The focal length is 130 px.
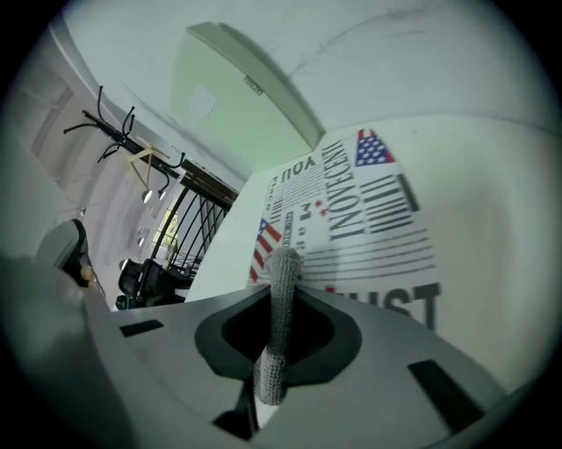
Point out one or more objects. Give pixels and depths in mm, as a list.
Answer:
- cloth (281,298): 86 mm

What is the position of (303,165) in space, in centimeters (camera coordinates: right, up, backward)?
(3.1, 8.2, -18.3)

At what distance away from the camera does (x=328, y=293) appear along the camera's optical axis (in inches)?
3.40

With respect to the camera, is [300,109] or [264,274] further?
[300,109]

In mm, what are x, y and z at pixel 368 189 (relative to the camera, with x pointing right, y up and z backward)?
(73, 27, -99)

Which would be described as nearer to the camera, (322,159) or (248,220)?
(322,159)

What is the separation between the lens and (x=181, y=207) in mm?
2988

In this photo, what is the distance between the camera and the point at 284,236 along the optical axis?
0.471 feet

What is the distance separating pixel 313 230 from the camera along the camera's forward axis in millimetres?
121

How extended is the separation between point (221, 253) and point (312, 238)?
270 millimetres

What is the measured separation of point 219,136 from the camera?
296 millimetres

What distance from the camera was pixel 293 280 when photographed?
0.300 ft

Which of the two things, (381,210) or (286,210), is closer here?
(381,210)

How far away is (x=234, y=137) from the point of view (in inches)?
11.17

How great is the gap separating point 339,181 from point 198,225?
3754mm

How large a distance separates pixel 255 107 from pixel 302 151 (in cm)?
12.3

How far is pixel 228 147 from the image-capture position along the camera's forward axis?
1.097 ft

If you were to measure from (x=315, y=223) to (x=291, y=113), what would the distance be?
0.21 m
